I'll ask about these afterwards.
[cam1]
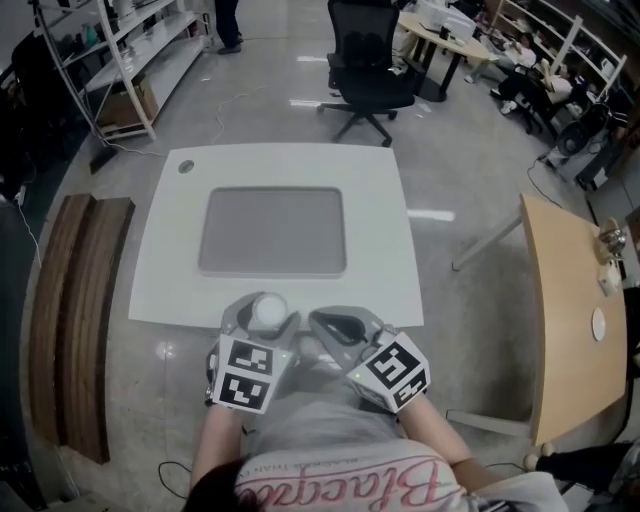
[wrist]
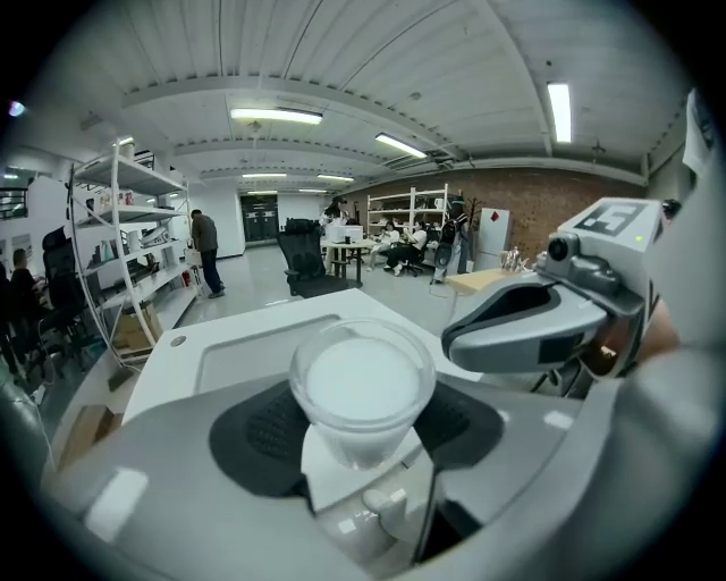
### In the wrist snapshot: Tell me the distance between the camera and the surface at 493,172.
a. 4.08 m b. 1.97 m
b

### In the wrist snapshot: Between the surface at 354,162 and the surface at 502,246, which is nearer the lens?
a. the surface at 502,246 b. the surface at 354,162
a

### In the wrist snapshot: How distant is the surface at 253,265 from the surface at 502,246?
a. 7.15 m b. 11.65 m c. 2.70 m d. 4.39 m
d

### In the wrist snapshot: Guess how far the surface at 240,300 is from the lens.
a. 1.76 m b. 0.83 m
a

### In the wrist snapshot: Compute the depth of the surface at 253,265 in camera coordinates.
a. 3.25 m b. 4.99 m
a

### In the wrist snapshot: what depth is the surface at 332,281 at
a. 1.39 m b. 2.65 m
a

